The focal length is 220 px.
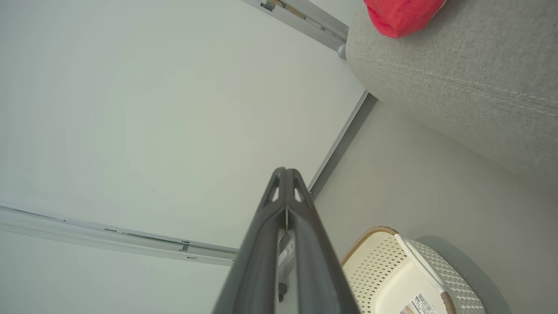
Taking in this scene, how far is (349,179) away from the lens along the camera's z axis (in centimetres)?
81.0

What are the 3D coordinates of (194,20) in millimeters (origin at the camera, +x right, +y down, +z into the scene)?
(-240, -388, 592)

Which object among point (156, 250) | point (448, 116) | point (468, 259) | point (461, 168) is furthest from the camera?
point (156, 250)

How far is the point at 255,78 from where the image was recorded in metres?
0.690

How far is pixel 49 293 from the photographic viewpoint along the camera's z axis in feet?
2.278

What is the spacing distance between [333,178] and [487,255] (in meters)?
0.557

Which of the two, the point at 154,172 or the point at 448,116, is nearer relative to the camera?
the point at 448,116

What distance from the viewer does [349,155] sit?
854 mm

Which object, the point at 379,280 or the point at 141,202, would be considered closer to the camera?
the point at 379,280

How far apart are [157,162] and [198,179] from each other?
0.527ft

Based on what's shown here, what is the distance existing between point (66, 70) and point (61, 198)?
1.698ft

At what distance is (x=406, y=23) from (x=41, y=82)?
94.0 cm

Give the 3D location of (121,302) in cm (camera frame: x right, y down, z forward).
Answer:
(-52.0, 47.9, 67.7)

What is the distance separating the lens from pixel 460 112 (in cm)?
20.7

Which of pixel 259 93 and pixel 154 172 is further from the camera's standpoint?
pixel 154 172

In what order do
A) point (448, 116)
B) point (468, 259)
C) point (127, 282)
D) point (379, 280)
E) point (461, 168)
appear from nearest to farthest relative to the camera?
point (448, 116), point (468, 259), point (461, 168), point (379, 280), point (127, 282)

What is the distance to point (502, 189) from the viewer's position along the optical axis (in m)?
0.383

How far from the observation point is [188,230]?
3.186 feet

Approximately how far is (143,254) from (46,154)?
0.496m

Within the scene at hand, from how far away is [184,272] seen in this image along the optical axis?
31.90 inches

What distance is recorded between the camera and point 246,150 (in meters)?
0.810

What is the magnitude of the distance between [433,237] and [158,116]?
0.853 m

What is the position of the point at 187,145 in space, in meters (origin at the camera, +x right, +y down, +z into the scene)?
(-0.331, -0.043, 0.772)
